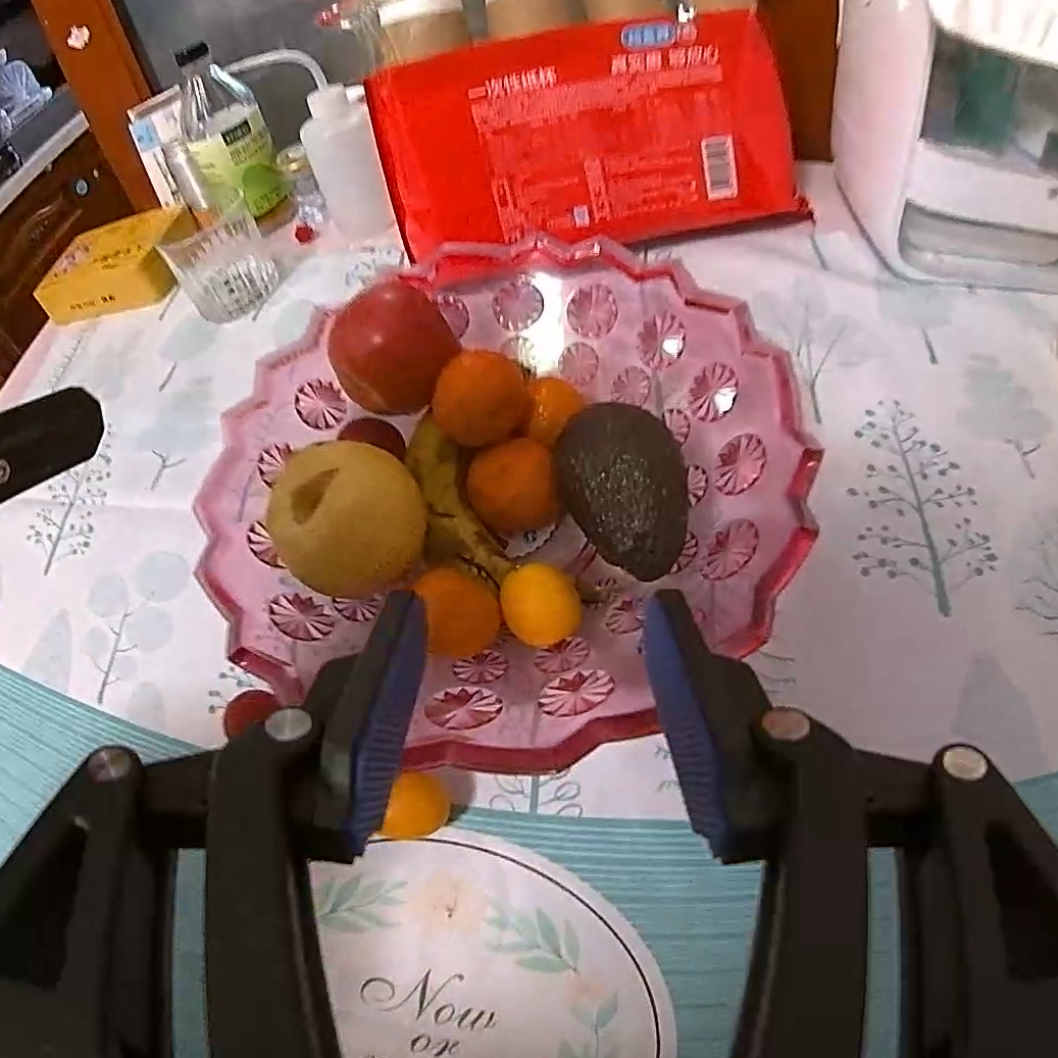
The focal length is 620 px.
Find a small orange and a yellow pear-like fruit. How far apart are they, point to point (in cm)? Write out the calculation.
Small orange: pixel (460, 607), depth ≈ 23.7 cm
Yellow pear-like fruit: pixel (347, 515), depth ≈ 23.5 cm
Gap across the image ≈ 5.7 cm
Depth gap = 23.7 − 23.5 = 0.2 cm
Total distance = √(gap across the image² + depth gap²) = √(5.7² + 0.2²) = 5.7 cm
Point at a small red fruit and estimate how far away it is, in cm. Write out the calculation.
Position in the image: (392, 341)
Edges: (355, 297), (428, 405)
Span in the image = √((428 − 355)² + (405 − 297)²) = 130 px
True span ≈ 6.5 cm
Depth = focal length × true span ÷ span in the image = 620 × 6.5 ÷ 130 = 31.0 cm
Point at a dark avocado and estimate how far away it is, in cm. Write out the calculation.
Position in the image: (619, 464)
Edges: (568, 511), (685, 472)
Span in the image = √((685 − 568)² + (511 − 472)²) = 123 px
True span ≈ 5.2 cm
Depth = focal length × true span ÷ span in the image = 620 × 5.2 ÷ 123 = 26.2 cm
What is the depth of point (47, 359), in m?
0.49
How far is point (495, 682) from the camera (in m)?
0.23
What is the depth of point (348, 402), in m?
0.33
